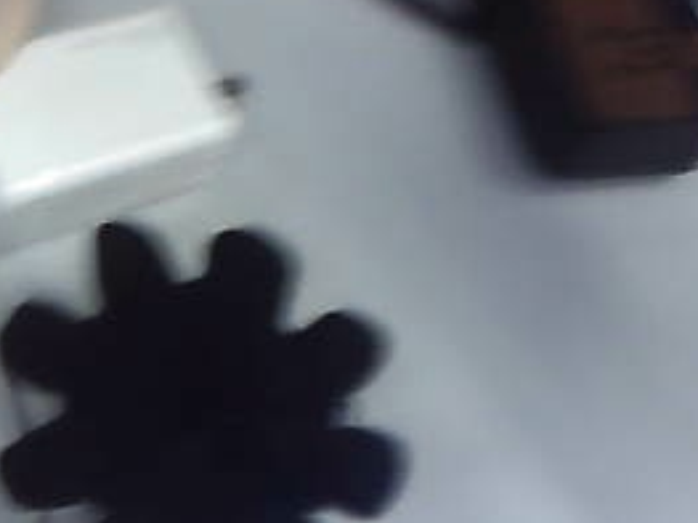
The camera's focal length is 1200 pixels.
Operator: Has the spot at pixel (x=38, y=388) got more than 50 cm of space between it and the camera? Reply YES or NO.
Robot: NO
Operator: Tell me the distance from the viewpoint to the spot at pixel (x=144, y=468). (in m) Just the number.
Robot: 0.260
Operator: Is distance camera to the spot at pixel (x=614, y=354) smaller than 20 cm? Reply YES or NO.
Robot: NO
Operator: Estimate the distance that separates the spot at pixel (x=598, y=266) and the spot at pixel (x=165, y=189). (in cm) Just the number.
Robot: 14.2
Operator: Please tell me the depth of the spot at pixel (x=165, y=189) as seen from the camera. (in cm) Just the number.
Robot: 32.6
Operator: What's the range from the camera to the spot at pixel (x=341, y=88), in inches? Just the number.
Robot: 14.8
